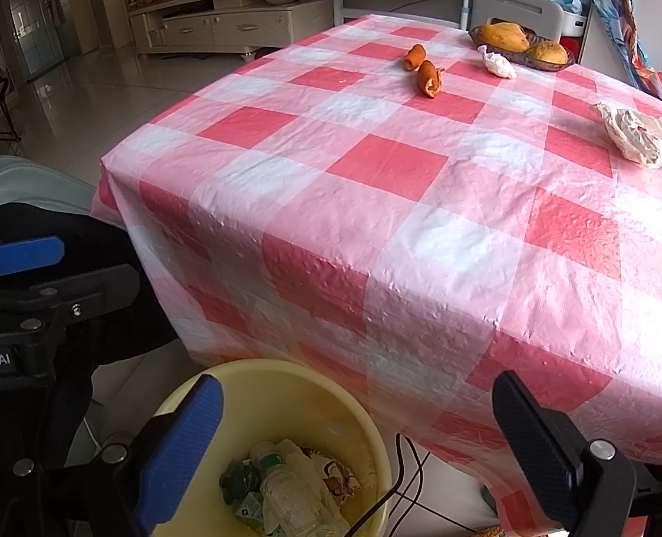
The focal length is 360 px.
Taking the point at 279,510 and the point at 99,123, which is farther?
the point at 99,123

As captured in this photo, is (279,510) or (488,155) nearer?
(488,155)

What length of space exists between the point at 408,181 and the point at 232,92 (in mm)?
199

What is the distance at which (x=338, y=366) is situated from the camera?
0.249m

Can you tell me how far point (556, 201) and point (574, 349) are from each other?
0.098 meters

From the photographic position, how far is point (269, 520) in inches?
15.03

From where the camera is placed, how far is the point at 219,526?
0.328m

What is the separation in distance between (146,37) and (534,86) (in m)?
2.639

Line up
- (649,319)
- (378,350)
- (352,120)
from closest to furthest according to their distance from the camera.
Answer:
1. (649,319)
2. (378,350)
3. (352,120)

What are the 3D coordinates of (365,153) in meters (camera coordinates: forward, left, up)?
(0.211, -0.020, 0.069)

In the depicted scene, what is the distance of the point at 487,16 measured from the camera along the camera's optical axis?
3.204 ft

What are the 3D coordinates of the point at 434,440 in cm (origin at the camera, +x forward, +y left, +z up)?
(27.3, -8.5, -14.5)

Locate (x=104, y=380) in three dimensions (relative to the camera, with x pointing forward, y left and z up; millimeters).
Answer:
(587, 450, -213)

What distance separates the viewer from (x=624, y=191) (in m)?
0.184

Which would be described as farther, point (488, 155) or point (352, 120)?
point (352, 120)

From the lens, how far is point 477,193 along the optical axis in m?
0.182

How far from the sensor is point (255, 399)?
0.361 meters

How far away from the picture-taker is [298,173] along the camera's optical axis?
0.198 meters

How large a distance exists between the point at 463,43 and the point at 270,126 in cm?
32.3

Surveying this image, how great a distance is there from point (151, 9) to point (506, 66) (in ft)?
8.029

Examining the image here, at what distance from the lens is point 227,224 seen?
18.4cm

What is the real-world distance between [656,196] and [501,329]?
0.631 feet

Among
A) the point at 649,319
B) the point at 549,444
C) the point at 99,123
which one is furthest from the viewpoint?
the point at 99,123
